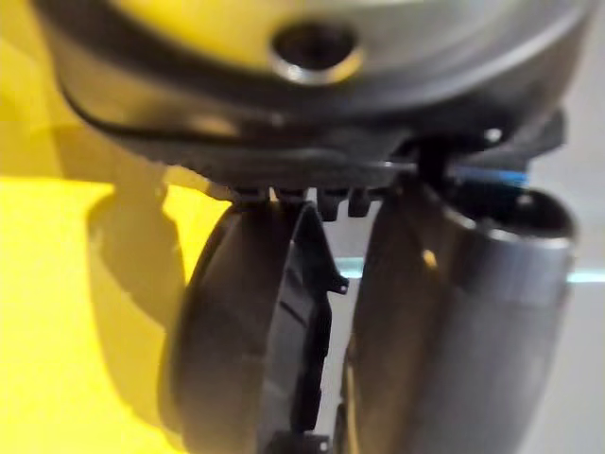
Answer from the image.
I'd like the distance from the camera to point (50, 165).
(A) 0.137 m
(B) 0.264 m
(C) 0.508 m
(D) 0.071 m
(D)
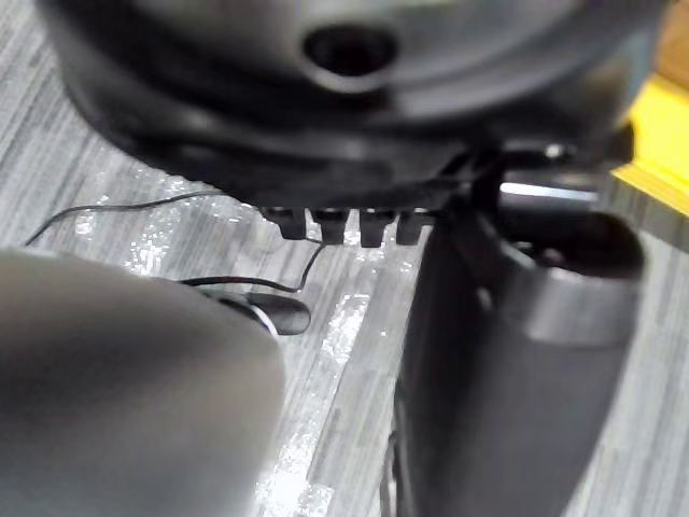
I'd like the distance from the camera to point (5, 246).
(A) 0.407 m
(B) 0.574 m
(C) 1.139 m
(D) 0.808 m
(B)
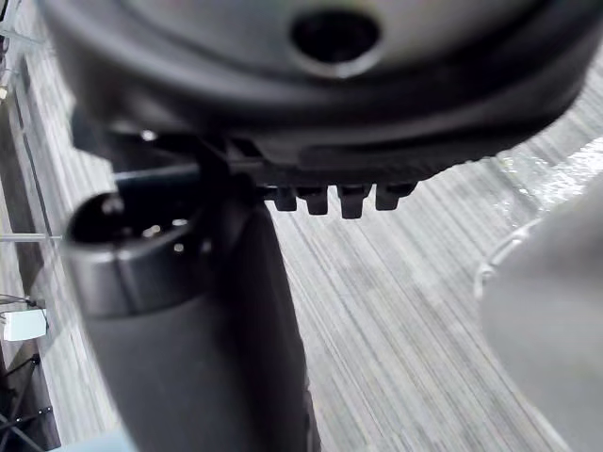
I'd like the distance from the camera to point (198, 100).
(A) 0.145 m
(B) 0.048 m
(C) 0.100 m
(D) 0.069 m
(B)
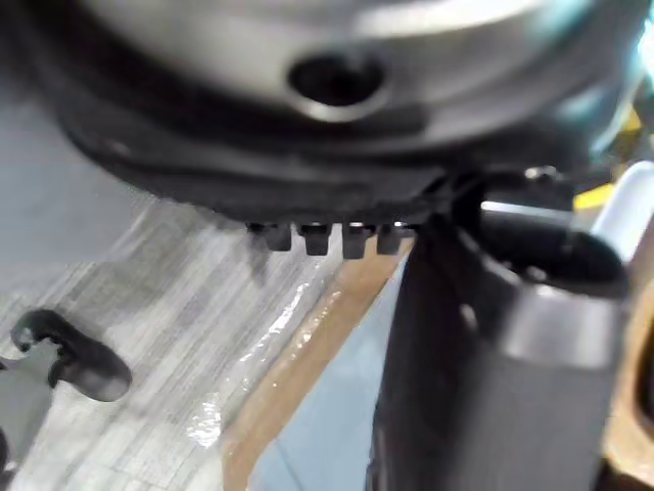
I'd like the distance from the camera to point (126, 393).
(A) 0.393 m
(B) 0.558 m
(B)
